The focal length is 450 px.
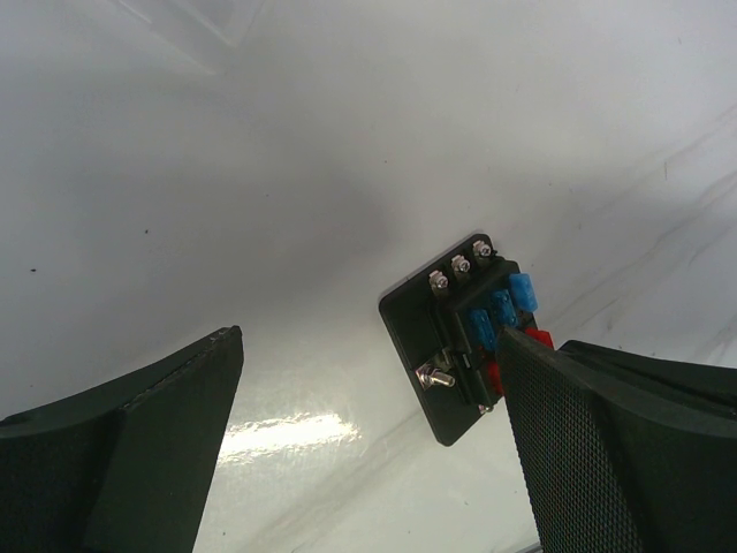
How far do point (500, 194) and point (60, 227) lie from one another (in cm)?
19.1

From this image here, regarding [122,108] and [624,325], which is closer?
[122,108]

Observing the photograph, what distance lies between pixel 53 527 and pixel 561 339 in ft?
0.862

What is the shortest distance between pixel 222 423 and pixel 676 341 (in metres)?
0.358

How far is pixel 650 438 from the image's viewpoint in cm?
7.0

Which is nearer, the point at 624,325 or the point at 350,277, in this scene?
the point at 350,277

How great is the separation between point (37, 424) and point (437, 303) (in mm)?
160

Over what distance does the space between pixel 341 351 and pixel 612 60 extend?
24.5 cm

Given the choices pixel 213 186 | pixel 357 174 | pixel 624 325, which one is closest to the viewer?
pixel 213 186

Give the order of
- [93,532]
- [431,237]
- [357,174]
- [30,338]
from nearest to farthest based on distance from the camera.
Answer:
[93,532] < [30,338] < [357,174] < [431,237]

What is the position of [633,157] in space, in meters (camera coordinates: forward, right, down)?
(0.297, 0.176, -0.080)

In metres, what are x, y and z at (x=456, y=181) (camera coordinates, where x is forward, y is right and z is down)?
(0.216, 0.042, -0.047)

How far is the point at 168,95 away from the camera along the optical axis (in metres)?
0.148

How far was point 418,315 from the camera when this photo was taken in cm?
20.6

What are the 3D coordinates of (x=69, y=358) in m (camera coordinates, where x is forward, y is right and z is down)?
(0.140, -0.094, 0.025)

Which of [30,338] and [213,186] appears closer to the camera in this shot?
[30,338]

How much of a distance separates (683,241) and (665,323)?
65 mm

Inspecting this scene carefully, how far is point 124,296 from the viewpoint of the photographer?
5.76 inches

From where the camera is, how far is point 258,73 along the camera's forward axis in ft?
0.534

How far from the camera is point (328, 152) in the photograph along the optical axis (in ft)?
0.590

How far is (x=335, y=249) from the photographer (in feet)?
0.609

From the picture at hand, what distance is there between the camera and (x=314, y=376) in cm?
18.5

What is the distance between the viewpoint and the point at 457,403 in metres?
0.223
